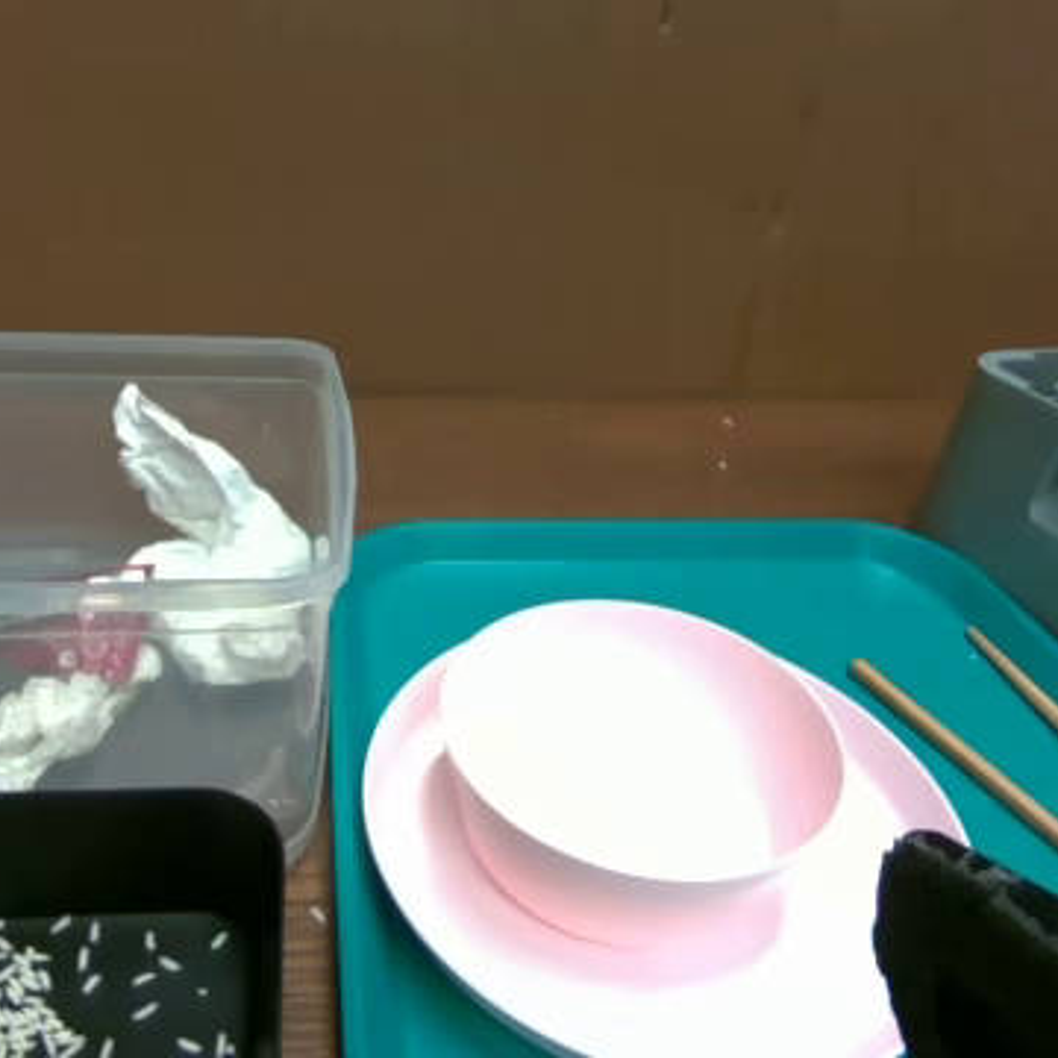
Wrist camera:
Not the length, the width: how wide is the smaller pink dish @ (642, 745)? Round it.
Answer: 4 in.
Quick one: depth of the smaller pink dish @ (642, 745)?
[1] 9 in
[2] 12 in
[3] 6 in
Answer: [2]
